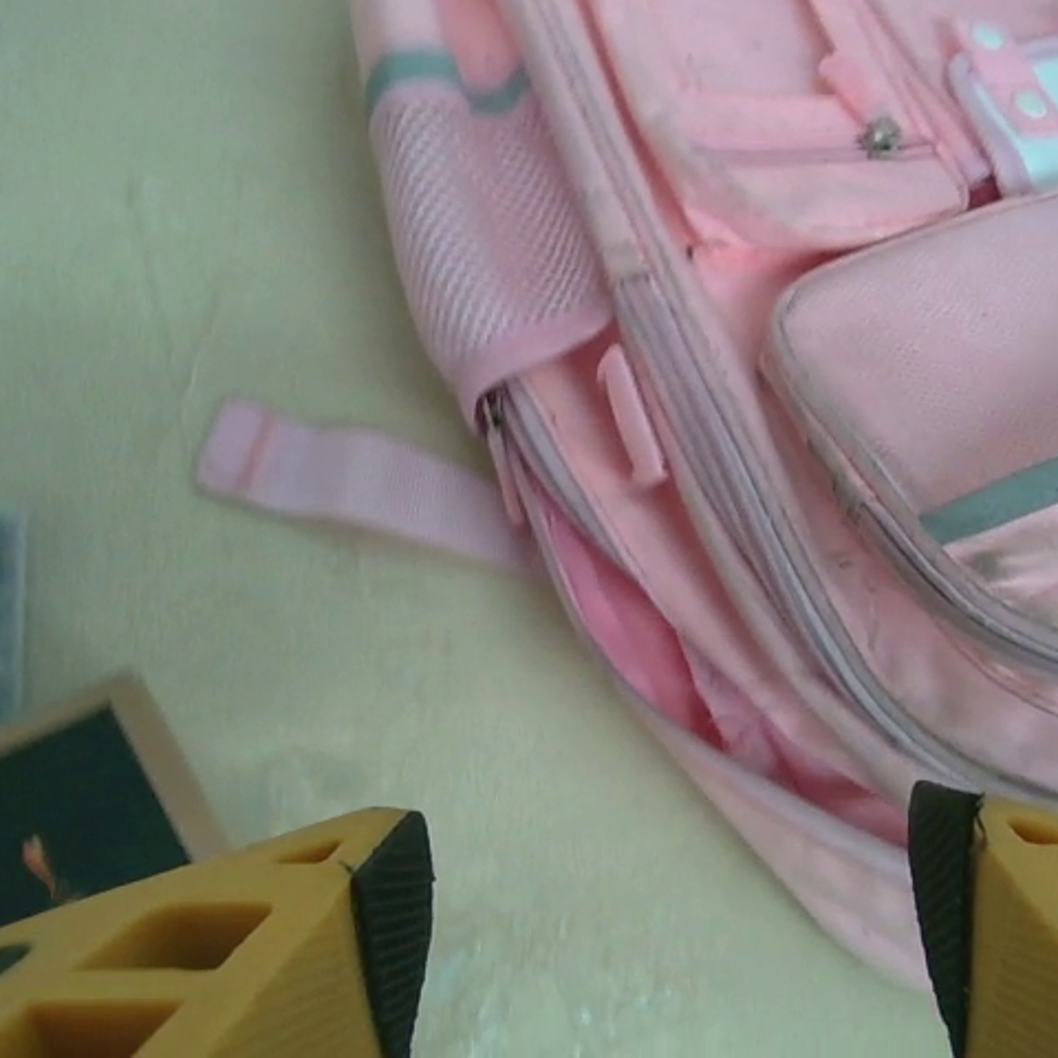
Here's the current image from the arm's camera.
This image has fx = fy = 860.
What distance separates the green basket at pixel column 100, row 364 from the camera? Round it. Not in view.
At which pixel can you see the bag, and how far away, in inches? column 1021, row 375, 9 inches
Quick one: is the loose strap at pixel column 340, row 472 under 0.63 inches wide? Reply YES or NO. NO.
